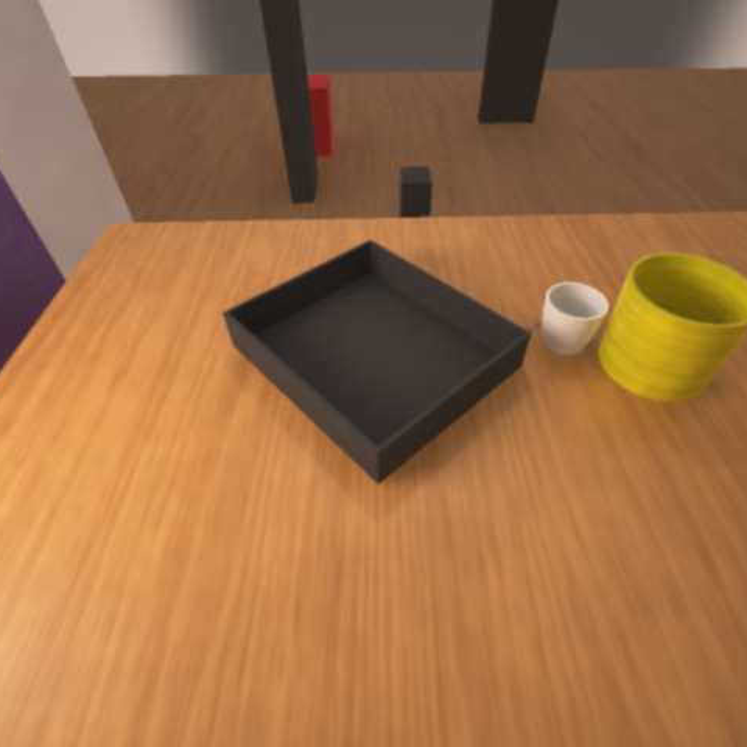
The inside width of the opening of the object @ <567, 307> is 6 centimeters.
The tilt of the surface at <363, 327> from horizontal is 0 degrees.
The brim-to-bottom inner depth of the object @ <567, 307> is 5 centimeters.
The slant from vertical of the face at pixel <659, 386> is 2 degrees.
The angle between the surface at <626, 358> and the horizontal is 88 degrees.
